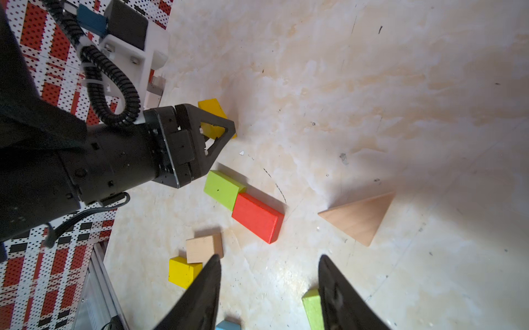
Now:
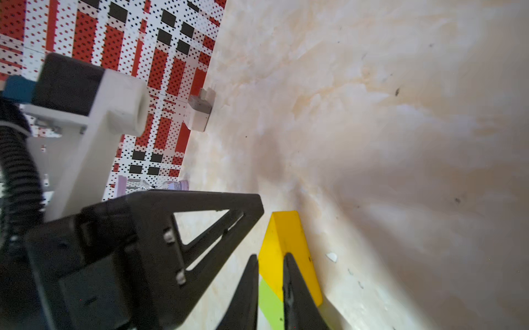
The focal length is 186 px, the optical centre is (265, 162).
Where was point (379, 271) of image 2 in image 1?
[258, 151]
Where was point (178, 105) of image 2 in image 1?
hidden
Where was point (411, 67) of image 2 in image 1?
[267, 61]
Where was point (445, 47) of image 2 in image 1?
[277, 53]
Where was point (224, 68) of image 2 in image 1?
[172, 61]
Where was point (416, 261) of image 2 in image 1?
[269, 140]
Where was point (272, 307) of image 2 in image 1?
[212, 189]
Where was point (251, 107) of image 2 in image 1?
[195, 87]
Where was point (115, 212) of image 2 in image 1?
moved
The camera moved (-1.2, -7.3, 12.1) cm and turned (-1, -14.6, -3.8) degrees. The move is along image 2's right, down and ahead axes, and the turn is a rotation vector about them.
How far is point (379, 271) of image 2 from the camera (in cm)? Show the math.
In image 1: (258, 151)
Lens distortion: small, but non-square pixels can throw off triangulation
Depth: about 10.4 cm
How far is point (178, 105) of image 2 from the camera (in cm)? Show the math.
In image 1: hidden, so can't triangulate
Depth: about 39.8 cm
